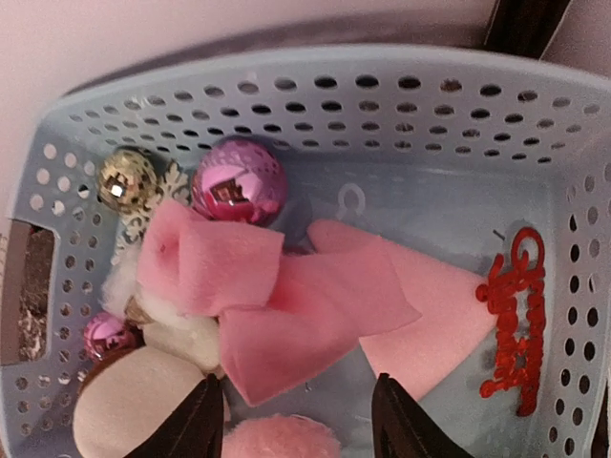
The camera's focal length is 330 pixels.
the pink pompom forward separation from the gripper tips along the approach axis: 0.8 cm.
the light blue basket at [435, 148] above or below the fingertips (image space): Above.
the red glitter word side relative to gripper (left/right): Right.
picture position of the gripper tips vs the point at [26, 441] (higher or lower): Higher.
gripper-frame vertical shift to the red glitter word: 0.3 cm up.
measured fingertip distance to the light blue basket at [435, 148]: 12.0 cm.
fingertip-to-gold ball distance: 14.6 cm.
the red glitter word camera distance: 13.5 cm.
